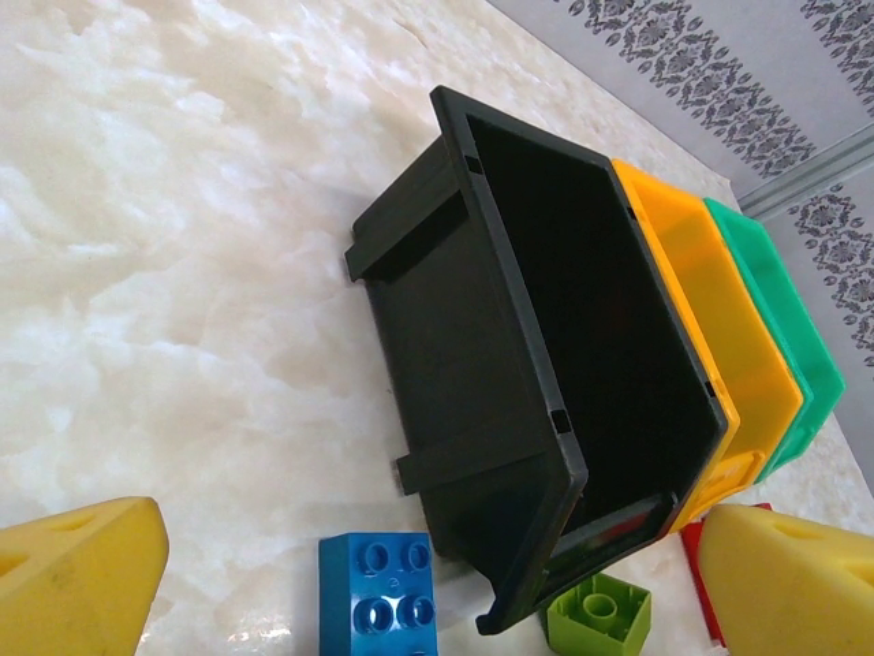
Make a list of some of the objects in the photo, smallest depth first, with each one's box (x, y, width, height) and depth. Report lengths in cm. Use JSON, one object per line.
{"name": "black plastic bin", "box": [347, 87, 380, 547], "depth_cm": 15.4}
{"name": "blue toy brick", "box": [318, 533, 119, 123], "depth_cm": 16.2}
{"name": "green toy brick", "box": [548, 574, 103, 82], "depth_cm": 21.6}
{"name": "yellow plastic bin", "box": [613, 160, 190, 370], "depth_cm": 31.4}
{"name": "green plastic bin", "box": [705, 198, 140, 284], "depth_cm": 41.5}

